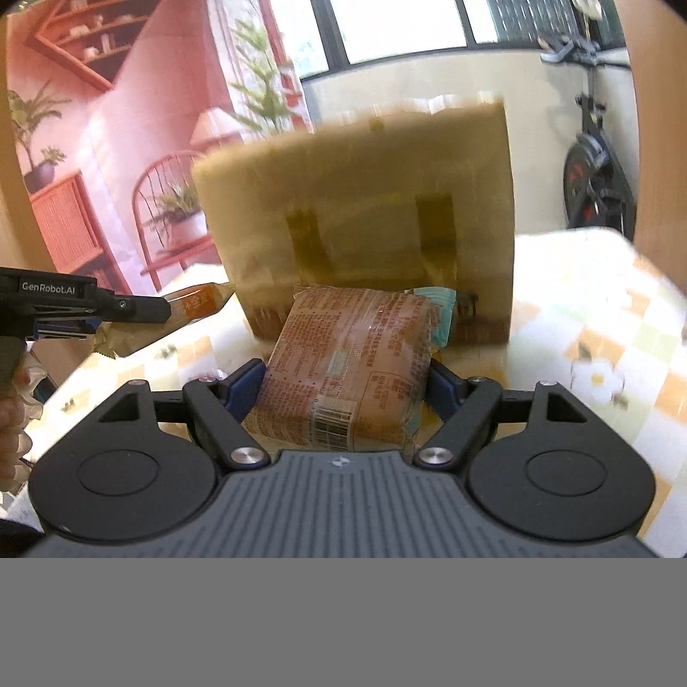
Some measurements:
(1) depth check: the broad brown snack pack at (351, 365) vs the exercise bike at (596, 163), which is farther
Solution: The exercise bike.
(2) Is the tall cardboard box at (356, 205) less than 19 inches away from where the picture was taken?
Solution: Yep.
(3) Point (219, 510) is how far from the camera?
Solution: 1.6 inches.
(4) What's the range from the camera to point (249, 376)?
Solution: 4.5 inches.
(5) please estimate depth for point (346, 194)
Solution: 9.6 inches.
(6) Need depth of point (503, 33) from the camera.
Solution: 45.2 inches.
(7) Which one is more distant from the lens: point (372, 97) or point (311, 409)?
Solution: Point (372, 97).
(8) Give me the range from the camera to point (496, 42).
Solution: 45.8 inches.
